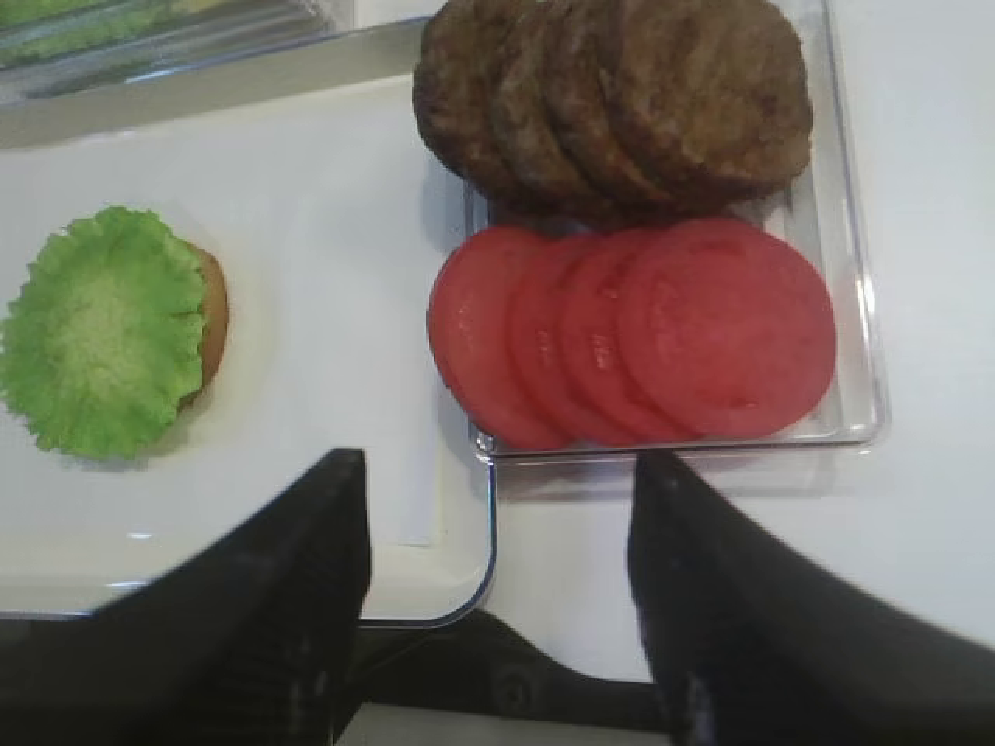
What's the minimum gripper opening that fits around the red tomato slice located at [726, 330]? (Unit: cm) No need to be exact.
~8 cm
